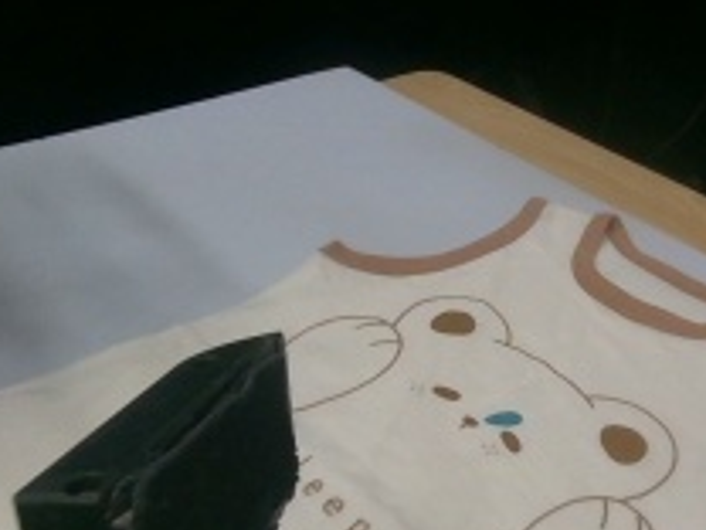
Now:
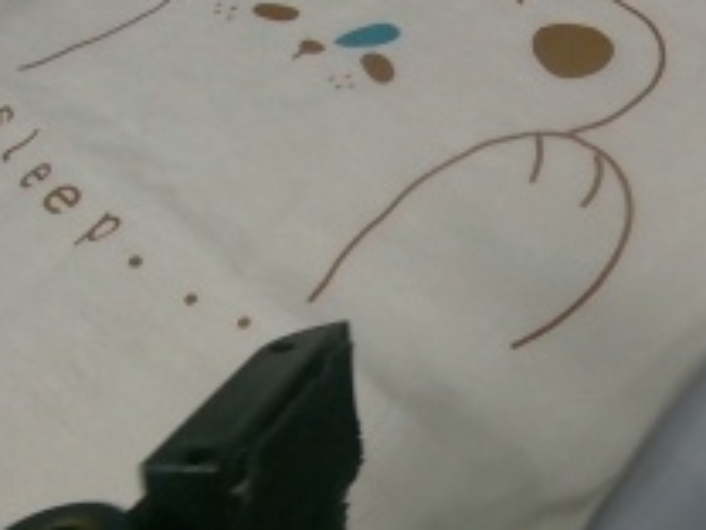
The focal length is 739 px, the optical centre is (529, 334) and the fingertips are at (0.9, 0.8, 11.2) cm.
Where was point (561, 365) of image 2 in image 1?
out of view
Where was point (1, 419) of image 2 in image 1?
out of view
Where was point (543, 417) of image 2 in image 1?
out of view
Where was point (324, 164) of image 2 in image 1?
[483, 503]
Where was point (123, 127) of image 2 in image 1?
[364, 462]
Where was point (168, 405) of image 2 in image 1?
out of view
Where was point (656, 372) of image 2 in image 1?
out of view
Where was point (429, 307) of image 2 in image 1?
out of view
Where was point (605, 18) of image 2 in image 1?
[643, 425]
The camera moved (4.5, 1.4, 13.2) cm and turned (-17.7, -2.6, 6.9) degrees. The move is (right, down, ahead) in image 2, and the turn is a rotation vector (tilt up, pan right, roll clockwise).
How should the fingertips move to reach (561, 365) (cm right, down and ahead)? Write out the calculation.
In image 1: out of view, so can't triangulate
Estimated depth ≈ 13.7 cm
Right of the camera = (x - centre x) × depth / focal length = (561 - 529) × 13.7 / 739 = 0.6 cm
Down from the camera = (y - centre y) × depth / focal length = (365 - 334) × 13.7 / 739 = 0.6 cm
Offset = (right, down, depth) - fingertips = (0.6, 0.6, 13.7) - (0.9, 0.8, 11.2) = (-0.3, -0.2, 2.5) cm
Between the fingers? no
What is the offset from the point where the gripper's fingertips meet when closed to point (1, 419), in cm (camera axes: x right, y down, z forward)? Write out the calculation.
In image 1: out of view, so can't triangulate
Estimated depth ≈ 13.5 cm
Right of the camera ≈ -9.8 cm
Down from the camera ≈ 1.6 cm
Offset = (right, down, depth) - fingertips = (-9.8, 1.6, 13.5) - (0.9, 0.8, 11.2) = (-10.7, 0.8, 2.3) cm
Between the fingers? no
